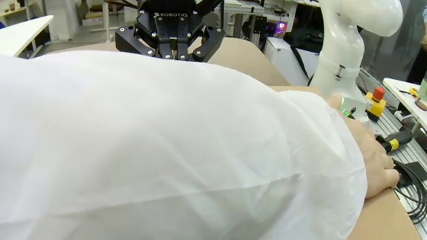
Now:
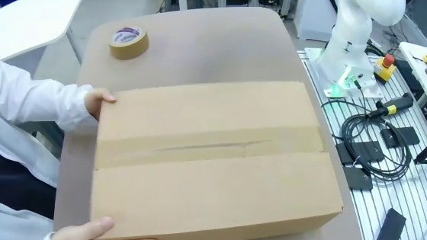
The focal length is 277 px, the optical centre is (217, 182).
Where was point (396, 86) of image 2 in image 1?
[389, 123]
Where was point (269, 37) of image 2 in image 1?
[247, 63]
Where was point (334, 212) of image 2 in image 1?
out of view
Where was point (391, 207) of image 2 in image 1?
out of view
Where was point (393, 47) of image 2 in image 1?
hidden
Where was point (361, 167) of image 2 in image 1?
hidden
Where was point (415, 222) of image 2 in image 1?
out of view
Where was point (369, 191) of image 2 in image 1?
out of view
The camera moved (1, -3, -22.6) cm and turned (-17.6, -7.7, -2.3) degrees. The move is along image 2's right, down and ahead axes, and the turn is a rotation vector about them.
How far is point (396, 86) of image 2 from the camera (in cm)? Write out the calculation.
In image 1: (389, 123)
Lens distortion: too large to triangulate
Depth by eye ≈ 83.1 cm
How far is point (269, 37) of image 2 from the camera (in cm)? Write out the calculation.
In image 1: (247, 63)
Lens distortion: too large to triangulate
Depth by eye ≈ 69.9 cm
